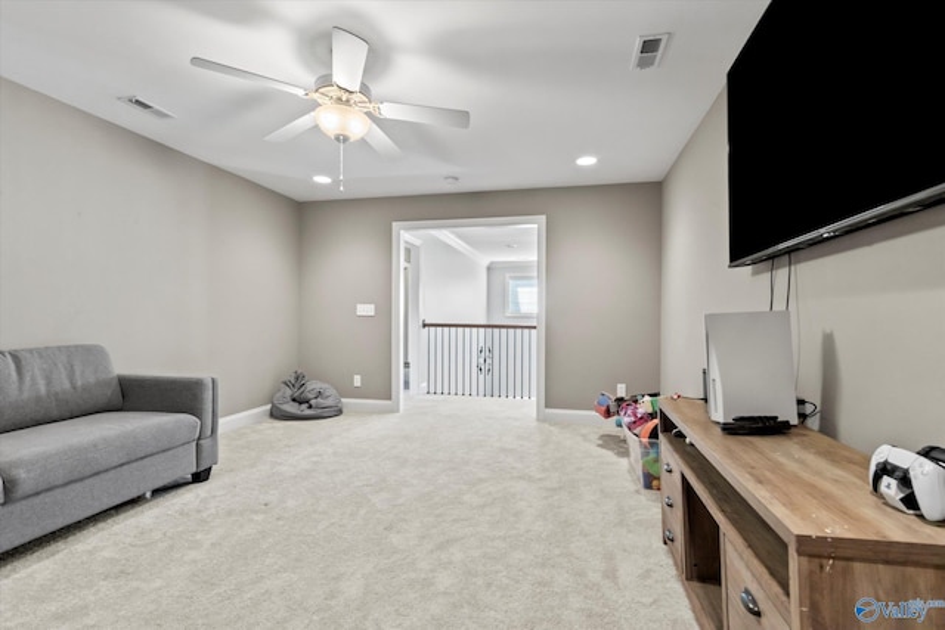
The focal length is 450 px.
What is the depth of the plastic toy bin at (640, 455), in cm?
269.7
